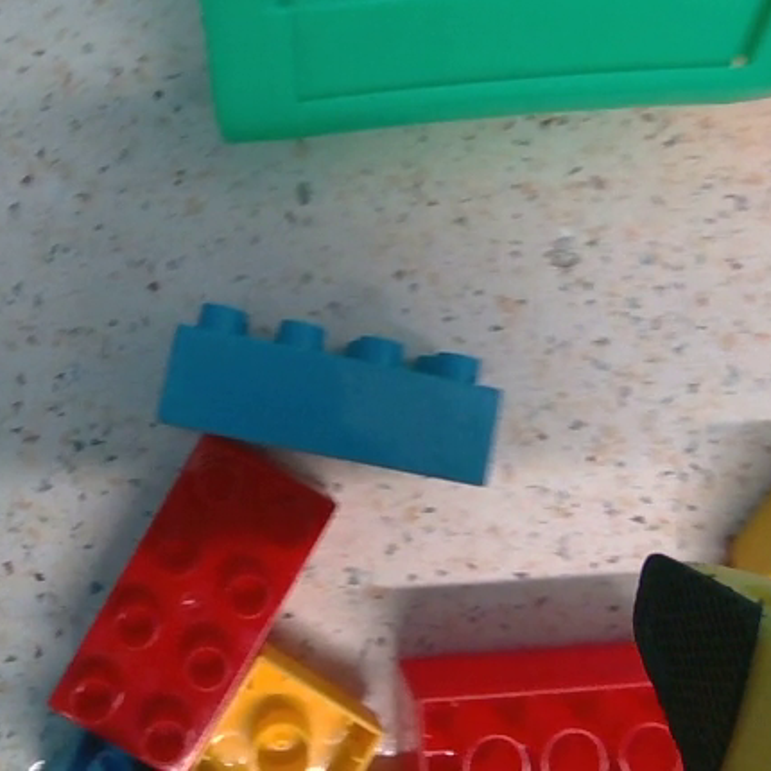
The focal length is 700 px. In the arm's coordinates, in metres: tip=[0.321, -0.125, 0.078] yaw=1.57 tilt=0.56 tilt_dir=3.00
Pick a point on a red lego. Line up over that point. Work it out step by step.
Red lego: pixel (165, 653)
Spot straight below the gripper: (286, 528)
Error right in the picture ~ -0.024 m
Error up in the picture ~ -0.024 m
Picture right, in the arm's axes = (cos(yaw), sin(yaw)) = (cos(1.57), sin(1.57)) = (0.001, 1.000)
Picture up, in the arm's axes = (-sin(yaw), cos(yaw)) = (-1.000, 0.001)
Move = error right * picture right + error up * picture up = -0.024 * (0.001, 1.000) + (-0.024) * (-1.000, 0.001) = (0.024, -0.024) m
New position = tip + move = (0.321, -0.125) + (0.024, -0.024) = (0.345, -0.149) m
Length of the move = sqrt(0.024**2 + (-0.024)**2) = 0.034 m
Lined up before the move (within 0.02 m)? 0.034 >= 0.02, so no
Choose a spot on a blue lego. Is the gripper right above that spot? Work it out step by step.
Blue lego: pixel (354, 404)
Spot straight below the gripper: (286, 528)
Error right in the picture ~ 0.012 m
Error up in the picture ~ 0.026 m
Picture right, in the arm's axes = (cos(yaw), sin(yaw)) = (cos(1.57), sin(1.57)) = (0.001, 1.000)
Picture up, in the arm's axes = (-sin(yaw), cos(yaw)) = (-1.000, 0.001)
Move = error right * picture right + error up * picture up = 0.012 * (0.001, 1.000) + 0.026 * (-1.000, 0.001) = (-0.026, 0.012) m
New position = tip + move = (0.321, -0.125) + (-0.026, 0.012) = (0.295, -0.113) m
Length of the move = sqrt((-0.026)**2 + 0.012**2) = 0.029 m
Lined up (within 0.02 m)? 0.029 >= 0.02, so no
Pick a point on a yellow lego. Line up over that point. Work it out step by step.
Yellow lego: pixel (289, 721)
Spot straight below the gripper: (286, 528)
Error right in the picture ~ 0.001 m
Error up in the picture ~ -0.042 m
Picture right, in the arm's axes = (cos(yaw), sin(yaw)) = (cos(1.57), sin(1.57)) = (0.001, 1.000)
Picture up, in the arm's axes = (-sin(yaw), cos(yaw)) = (-1.000, 0.001)
Move = error right * picture right + error up * picture up = 0.001 * (0.001, 1.000) + (-0.042) * (-1.000, 0.001) = (0.042, 0.001) m
New position = tip + move = (0.321, -0.125) + (0.042, 0.001) = (0.363, -0.124) m
Length of the move = sqrt(0.042**2 + 0.001**2) = 0.042 m
Lined up before the move (within 0.02 m)? 0.042 >= 0.02, so no
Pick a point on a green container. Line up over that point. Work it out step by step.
Green container: pixel (354, 18)
Spot straight below the gripper: (286, 528)
Error right in the picture ~ 0.010 m
Error up in the picture ~ 0.093 m
Picture right, in the arm's axes = (cos(yaw), sin(yaw)) = (cos(1.57), sin(1.57)) = (0.001, 1.000)
Picture up, in the arm's axes = (-sin(yaw), cos(yaw)) = (-1.000, 0.001)
Move = error right * picture right + error up * picture up = 0.010 * (0.001, 1.000) + 0.093 * (-1.000, 0.001) = (-0.093, 0.010) m
New position = tip + move = (0.321, -0.125) + (-0.093, 0.010) = (0.228, -0.115) m
Length of the move = sqrt((-0.093)**2 + 0.010**2) = 0.094 m
Lined up before the move (within 0.02 m)? 0.094 >= 0.02, so no
